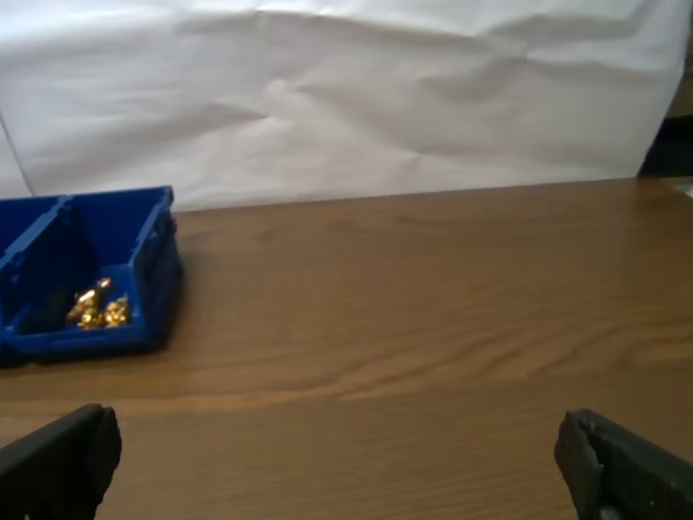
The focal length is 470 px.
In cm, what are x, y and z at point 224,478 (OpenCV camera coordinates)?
(-7.1, 12.7, 27.2)

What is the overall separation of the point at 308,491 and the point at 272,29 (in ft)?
1.47

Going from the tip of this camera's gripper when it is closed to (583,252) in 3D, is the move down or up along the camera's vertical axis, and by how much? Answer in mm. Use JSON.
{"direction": "up", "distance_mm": 40}

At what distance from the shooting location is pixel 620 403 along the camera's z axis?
1.034ft

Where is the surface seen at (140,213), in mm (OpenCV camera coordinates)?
(-201, -46, 459)

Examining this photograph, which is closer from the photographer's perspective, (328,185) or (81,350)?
(81,350)

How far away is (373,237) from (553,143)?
0.949ft

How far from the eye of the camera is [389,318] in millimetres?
402

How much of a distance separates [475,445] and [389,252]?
0.25 meters

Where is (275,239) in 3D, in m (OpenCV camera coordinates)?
(-0.080, -0.023, 0.533)

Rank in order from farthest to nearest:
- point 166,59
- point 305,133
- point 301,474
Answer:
point 305,133 → point 166,59 → point 301,474

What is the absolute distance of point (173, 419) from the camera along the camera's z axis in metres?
0.31

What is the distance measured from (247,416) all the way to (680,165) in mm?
834

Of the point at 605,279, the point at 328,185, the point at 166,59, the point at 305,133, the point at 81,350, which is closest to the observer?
the point at 81,350

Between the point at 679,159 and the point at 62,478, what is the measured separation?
3.131ft

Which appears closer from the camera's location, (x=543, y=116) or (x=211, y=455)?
(x=211, y=455)

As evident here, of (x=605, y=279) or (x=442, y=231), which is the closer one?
(x=605, y=279)

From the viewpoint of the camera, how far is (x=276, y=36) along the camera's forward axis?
19.90 inches

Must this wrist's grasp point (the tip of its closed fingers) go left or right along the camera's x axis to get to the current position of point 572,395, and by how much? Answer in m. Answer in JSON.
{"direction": "right", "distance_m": 0.156}

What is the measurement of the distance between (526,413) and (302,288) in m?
0.22

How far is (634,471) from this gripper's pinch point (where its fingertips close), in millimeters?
53

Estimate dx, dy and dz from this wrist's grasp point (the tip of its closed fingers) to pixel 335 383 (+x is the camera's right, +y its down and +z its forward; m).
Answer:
(-0.007, 0.057, 0.238)

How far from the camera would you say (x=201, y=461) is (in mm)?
283

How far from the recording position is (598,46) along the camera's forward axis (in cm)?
56.2

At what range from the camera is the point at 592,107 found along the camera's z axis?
1.978 ft

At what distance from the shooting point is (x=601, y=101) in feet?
1.97

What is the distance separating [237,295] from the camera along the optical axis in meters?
0.44
